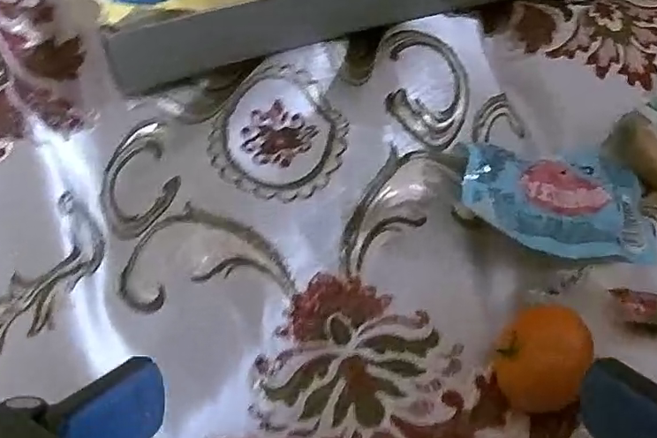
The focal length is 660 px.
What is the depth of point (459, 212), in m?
0.278
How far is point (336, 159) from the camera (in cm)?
27.8
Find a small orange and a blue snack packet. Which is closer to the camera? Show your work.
Small orange: pixel (542, 358), depth ≈ 21.2 cm
Blue snack packet: pixel (577, 207), depth ≈ 27.2 cm
Compare the depths: 21.2 < 27.2
Answer: small orange
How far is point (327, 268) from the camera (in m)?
0.258
